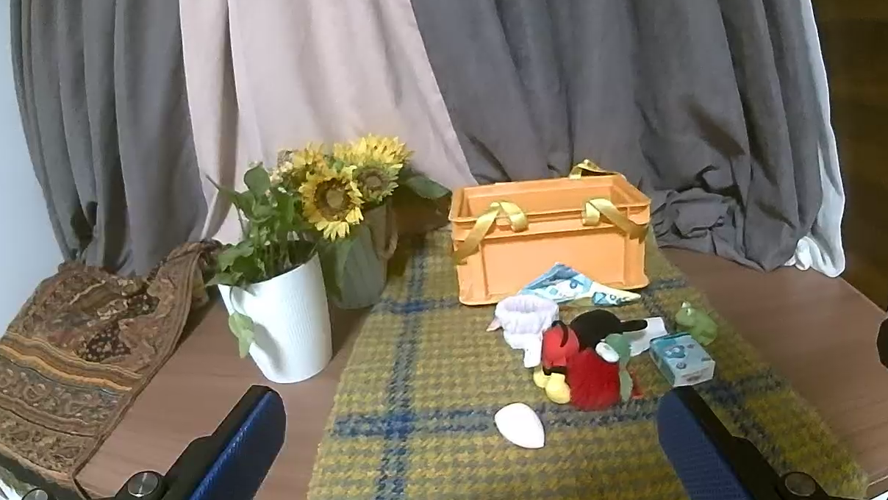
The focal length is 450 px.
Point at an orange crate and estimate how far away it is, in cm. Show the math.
Location: (548, 220)
Edges: (453, 247), (647, 227)
Apparent size = sqrt((647 - 453)**2 + (247 - 227)**2) = 195 px
Actual size ~ 27.4 cm
Distance from the camera = focal length * actual size / apparent size = 450 * 27.4 / 195 = 63.2 cm
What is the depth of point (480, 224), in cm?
59.9
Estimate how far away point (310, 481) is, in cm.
37.5
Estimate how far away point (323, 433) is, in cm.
44.3
